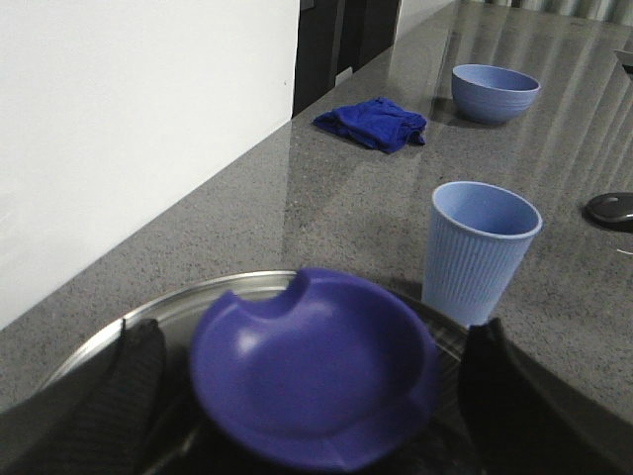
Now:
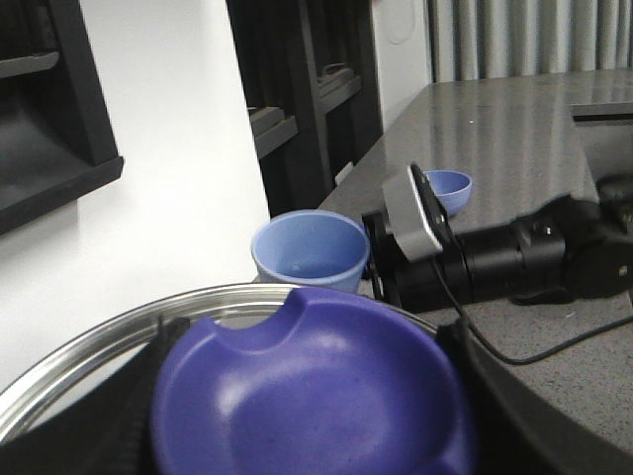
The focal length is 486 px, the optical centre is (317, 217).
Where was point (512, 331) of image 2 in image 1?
[591, 254]
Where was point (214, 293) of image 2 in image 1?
moved
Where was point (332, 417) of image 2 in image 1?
moved
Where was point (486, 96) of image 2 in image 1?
[516, 22]
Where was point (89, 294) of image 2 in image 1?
[67, 58]
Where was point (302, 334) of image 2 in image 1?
moved
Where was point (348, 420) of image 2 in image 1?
moved
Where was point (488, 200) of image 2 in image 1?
[541, 116]
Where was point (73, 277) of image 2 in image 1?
[48, 18]
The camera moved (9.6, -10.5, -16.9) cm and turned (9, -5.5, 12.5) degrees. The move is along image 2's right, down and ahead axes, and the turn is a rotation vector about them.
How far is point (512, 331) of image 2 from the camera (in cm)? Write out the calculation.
Match in image 1: (591, 254)
Lens distortion: small
Without the rotation = (591, 254) rotated by (-9, 5.5, -12.5) degrees = (671, 265)
Shift in x = 671 − 512 = 159 px
Pixels from centre = 671 − 317 = 354 px
Depth = (focal length × move right − pixels from centre × move ahead) / shift = (486 × 9.6 − 354 × (-16.9)) / 159 = (4665.6 − (-5982.6)) / 159 = 10648.2 / 159 = 67.0 cm
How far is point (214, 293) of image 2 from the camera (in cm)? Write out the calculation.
Match in image 1: it moved, so can't triangulate
Depth ≈ 21.0 cm
